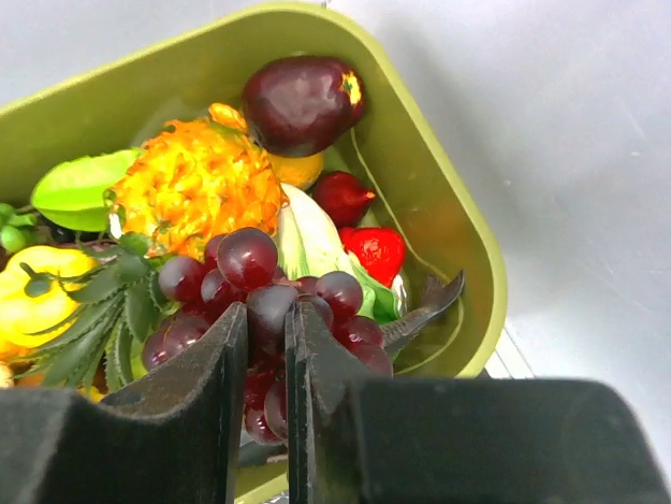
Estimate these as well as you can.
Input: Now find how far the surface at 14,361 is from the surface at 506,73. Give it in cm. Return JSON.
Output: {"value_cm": 32.8}
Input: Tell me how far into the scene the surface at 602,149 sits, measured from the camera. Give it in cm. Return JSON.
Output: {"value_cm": 23.1}
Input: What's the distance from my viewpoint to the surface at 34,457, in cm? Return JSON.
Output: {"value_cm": 2.9}
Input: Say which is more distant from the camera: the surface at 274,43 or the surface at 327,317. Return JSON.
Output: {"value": "surface at 274,43"}
